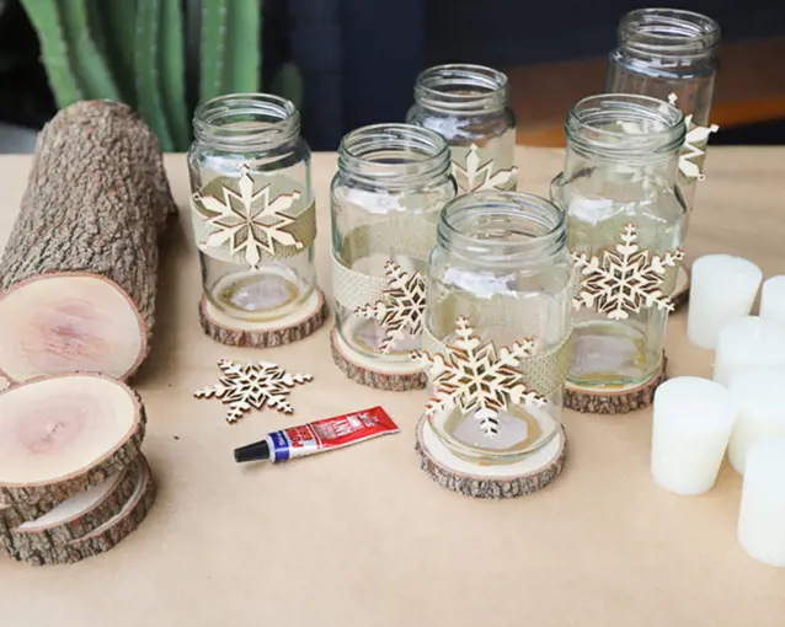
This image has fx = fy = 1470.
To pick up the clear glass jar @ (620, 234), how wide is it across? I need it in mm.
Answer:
approx. 62 mm
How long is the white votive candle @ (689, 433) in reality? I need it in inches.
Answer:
approx. 2.3 in
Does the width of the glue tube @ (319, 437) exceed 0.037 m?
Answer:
no
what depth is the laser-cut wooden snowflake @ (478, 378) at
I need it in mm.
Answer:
approx. 718 mm
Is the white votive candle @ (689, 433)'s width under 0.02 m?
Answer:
no
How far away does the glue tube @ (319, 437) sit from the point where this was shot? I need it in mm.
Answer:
approx. 784 mm
